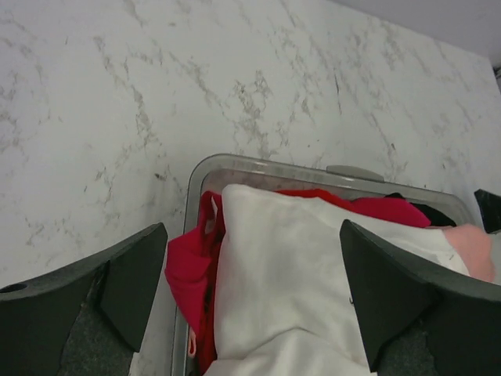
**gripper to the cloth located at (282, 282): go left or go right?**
right

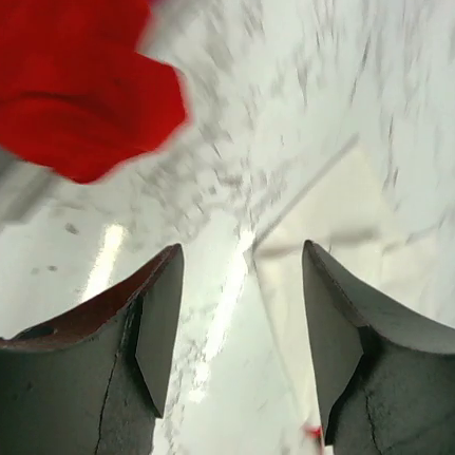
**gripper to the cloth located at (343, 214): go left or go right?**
right

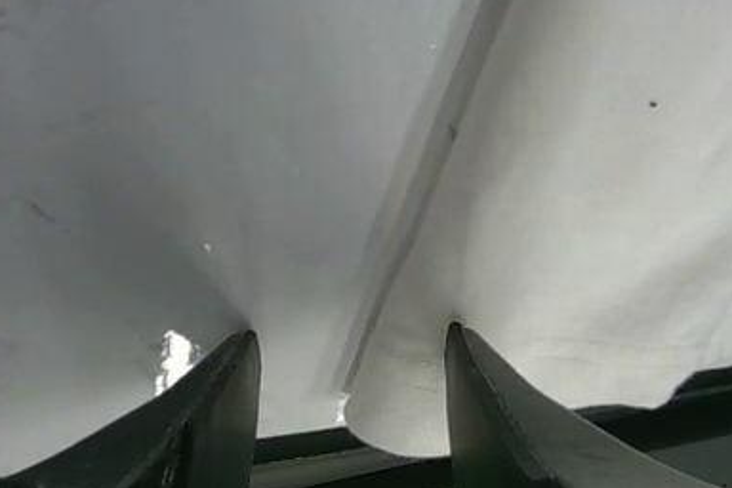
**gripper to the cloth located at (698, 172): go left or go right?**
right

